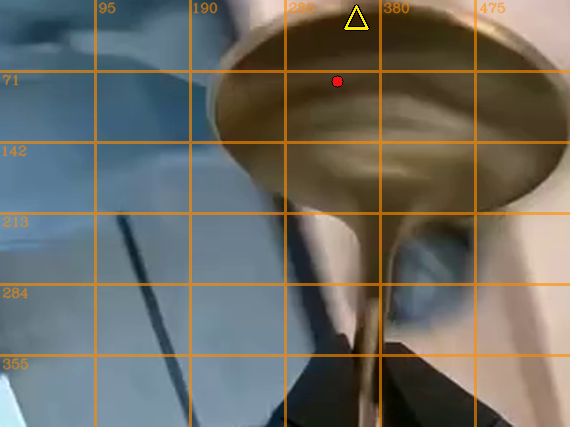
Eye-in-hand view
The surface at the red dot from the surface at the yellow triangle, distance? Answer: 10 mm.
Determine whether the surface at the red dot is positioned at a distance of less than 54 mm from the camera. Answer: No.
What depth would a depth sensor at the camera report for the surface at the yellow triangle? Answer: 86 mm.
